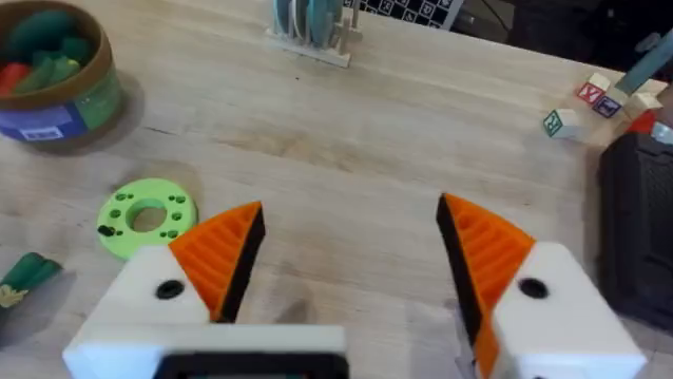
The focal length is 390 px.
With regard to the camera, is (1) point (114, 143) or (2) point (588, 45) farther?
(2) point (588, 45)

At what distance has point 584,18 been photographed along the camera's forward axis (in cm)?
251.0

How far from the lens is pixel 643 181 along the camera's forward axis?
1.499 ft

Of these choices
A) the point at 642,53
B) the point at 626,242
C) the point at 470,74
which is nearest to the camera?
the point at 626,242

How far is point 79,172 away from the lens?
425mm

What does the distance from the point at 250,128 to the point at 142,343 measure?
41.1 centimetres

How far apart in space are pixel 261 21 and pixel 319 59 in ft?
0.38

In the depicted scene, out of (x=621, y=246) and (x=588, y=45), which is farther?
(x=588, y=45)

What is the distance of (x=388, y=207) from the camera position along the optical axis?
0.46 m

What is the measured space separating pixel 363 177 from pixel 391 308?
0.520ft

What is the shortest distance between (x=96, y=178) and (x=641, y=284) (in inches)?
23.00

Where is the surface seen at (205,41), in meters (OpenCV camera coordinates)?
(-0.188, -0.212, 0.553)

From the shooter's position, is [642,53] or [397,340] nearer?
[397,340]

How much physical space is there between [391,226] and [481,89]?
0.29 m

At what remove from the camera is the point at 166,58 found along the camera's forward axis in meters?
0.53

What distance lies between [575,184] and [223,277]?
53.1 cm

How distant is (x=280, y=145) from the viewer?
1.579 ft

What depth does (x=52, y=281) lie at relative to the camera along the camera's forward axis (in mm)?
366

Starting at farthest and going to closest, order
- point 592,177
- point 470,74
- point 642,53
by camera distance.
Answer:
point 642,53
point 470,74
point 592,177

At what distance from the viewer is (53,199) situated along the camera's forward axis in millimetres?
406

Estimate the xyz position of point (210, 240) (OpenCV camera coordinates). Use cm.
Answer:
(-4.9, 2.0, 15.1)

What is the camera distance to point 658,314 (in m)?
0.41

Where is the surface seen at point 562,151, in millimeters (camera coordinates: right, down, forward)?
(323, -54, 546)
